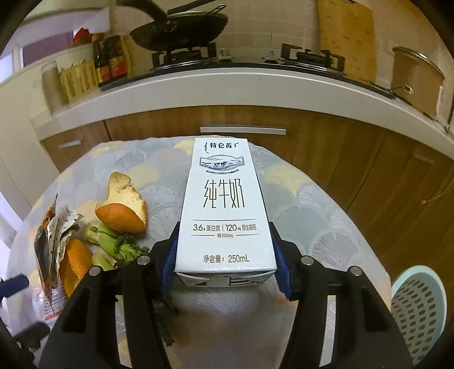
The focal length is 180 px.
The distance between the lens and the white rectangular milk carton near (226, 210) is 10.9cm.
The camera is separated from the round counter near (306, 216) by 16.8cm.
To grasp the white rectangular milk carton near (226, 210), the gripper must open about 5.3cm.
